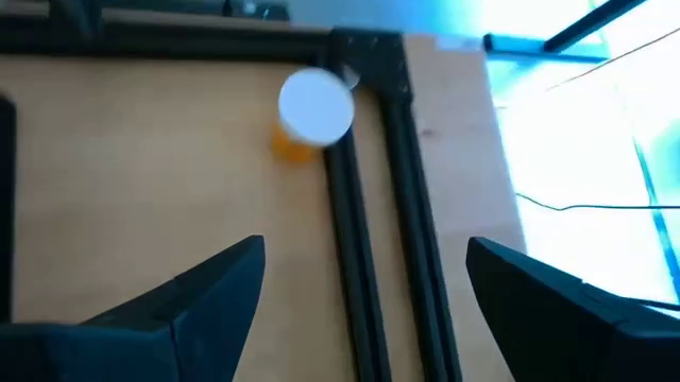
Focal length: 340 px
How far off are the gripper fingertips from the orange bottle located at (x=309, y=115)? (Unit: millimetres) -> about 111 millimetres
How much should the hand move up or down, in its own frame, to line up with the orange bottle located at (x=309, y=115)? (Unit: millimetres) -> 26 millimetres up
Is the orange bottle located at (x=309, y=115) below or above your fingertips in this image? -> above
